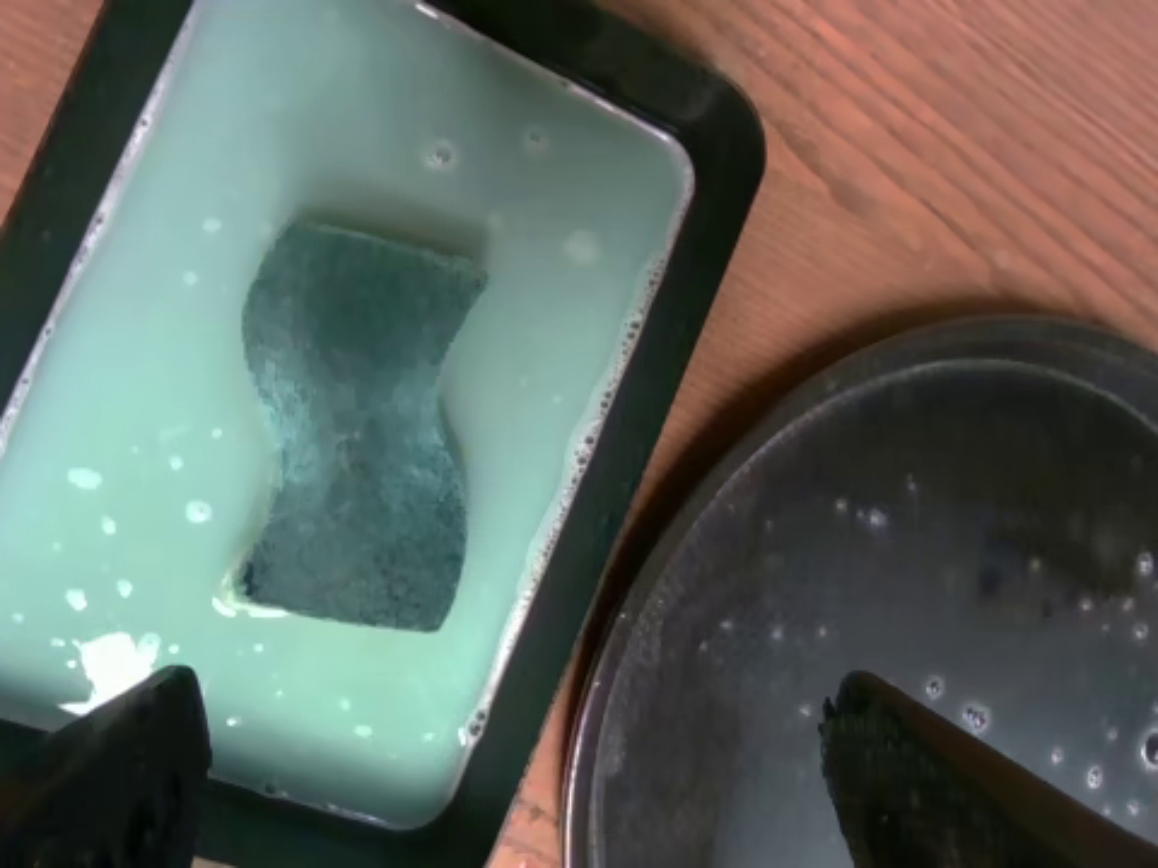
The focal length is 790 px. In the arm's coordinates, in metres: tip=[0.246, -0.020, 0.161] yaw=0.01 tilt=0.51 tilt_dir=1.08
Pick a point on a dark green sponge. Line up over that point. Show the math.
Dark green sponge: pixel (355, 420)
Spot straight below the gripper: (388, 541)
Error right in the picture ≈ -0.010 m
Error up in the picture ≈ 0.036 m
Picture right, in the arm's axes = (cos(yaw), sin(yaw)) = (cos(0.01), sin(0.01)) = (1.000, 0.010)
Picture up, in the arm's axes = (-sin(yaw), cos(yaw)) = (-0.010, 1.000)
Move = error right × picture right + error up × picture up = -0.010 × (1.000, 0.010) + 0.036 × (-0.010, 1.000) = (-0.010, 0.036) m
Target = tip + move = (0.246, -0.020) + (-0.010, 0.036) = (0.236, 0.016) m
Length of the move = √((-0.010)² + 0.036²) = 0.037 m
Lined up before moving (within 0.02 m)? 0.037 ≥ 0.02, so no
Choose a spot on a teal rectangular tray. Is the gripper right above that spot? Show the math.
Teal rectangular tray: pixel (703, 196)
Spot straight below the gripper: (388, 541)
Error right in the picture ≈ 0.110 m
Error up in the picture ≈ 0.116 m
Picture right, in the arm's axes = (cos(yaw), sin(yaw)) = (cos(0.01), sin(0.01)) = (1.000, 0.010)
Picture up, in the arm's axes = (-sin(yaw), cos(yaw)) = (-0.010, 1.000)
Move = error right × picture right + error up × picture up = 0.110 × (1.000, 0.010) + 0.116 × (-0.010, 1.000) = (0.109, 0.117) m
Target = tip + move = (0.246, -0.020) + (0.109, 0.117) = (0.355, 0.097) m
Length of the move = √(0.109² + 0.117²) = 0.160 m
Lined up (within 0.02 m)? 0.160 ≥ 0.02, so no
